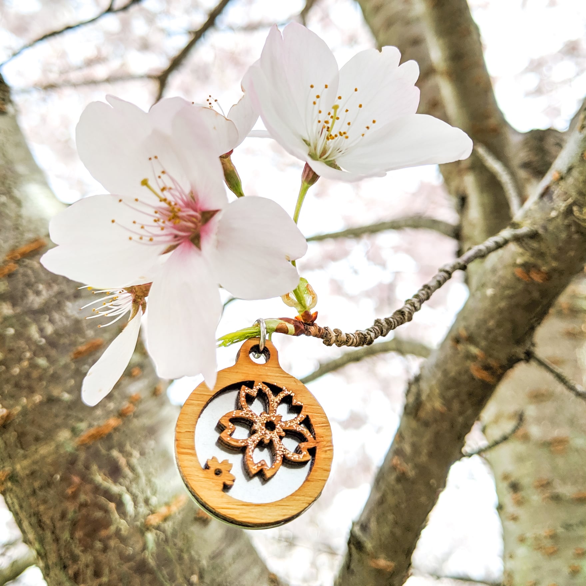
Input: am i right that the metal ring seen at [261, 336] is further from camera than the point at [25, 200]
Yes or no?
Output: no
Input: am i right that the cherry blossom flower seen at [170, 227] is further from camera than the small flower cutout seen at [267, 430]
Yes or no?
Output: no
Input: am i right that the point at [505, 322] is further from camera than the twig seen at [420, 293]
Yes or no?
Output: yes
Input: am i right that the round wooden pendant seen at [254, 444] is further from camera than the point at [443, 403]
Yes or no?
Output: no
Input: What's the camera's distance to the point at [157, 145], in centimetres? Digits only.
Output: 7.5
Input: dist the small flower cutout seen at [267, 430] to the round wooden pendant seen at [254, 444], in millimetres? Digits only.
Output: 3
